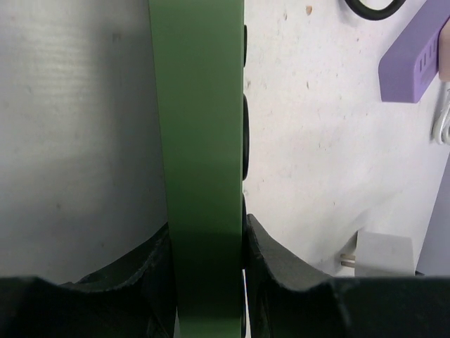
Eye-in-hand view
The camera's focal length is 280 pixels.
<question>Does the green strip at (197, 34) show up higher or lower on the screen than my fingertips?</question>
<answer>In the frame, the green strip at (197, 34) appears higher than the fingertips.</answer>
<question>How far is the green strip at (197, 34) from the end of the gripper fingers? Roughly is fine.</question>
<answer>0.09 m from the fingertips.</answer>
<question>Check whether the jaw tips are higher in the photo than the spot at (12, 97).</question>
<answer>No.</answer>
